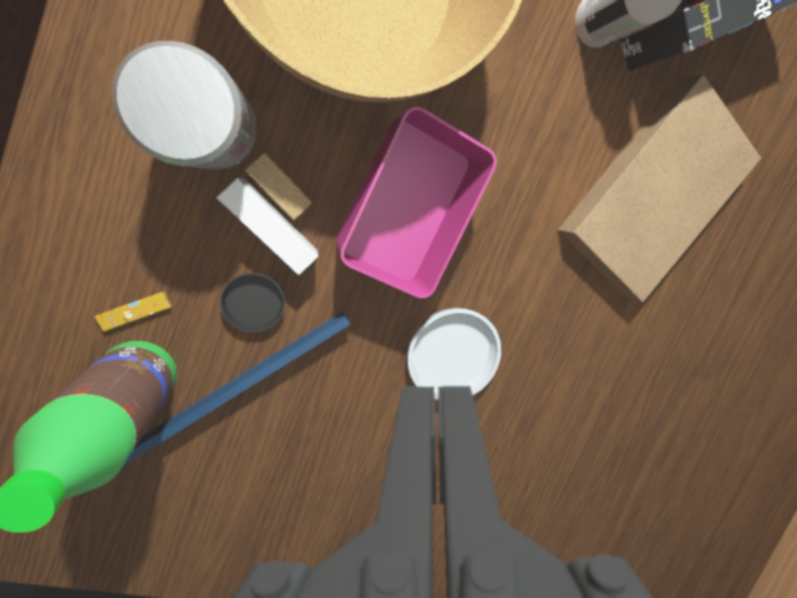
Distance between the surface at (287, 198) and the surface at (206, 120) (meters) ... 0.112
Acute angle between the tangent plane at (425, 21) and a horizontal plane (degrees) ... 0
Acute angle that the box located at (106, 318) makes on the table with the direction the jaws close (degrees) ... 17
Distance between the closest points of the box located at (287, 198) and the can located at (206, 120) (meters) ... 0.008
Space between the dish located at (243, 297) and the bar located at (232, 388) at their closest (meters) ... 0.028
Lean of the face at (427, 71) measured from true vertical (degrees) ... 20
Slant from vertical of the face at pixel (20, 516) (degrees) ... 90
